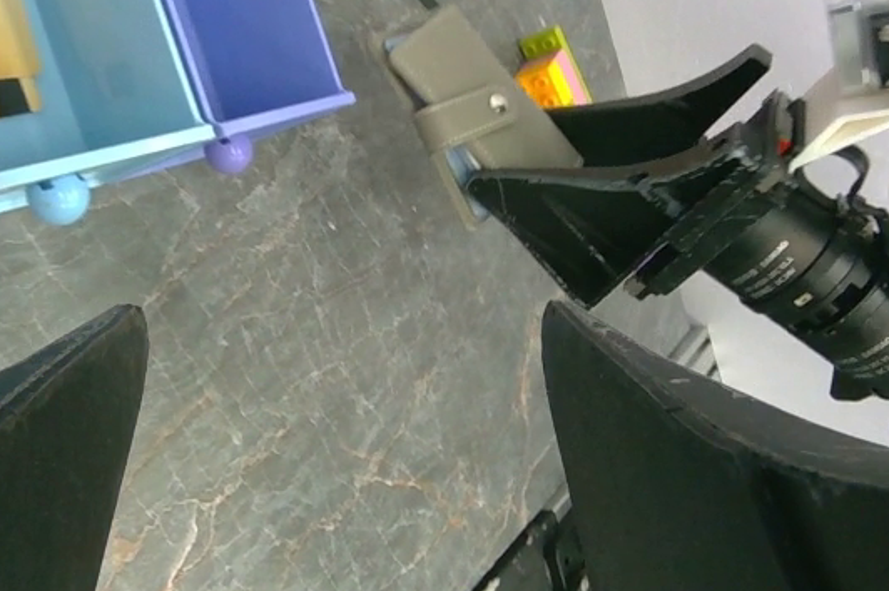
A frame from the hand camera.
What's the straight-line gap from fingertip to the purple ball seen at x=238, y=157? That's about 150mm.
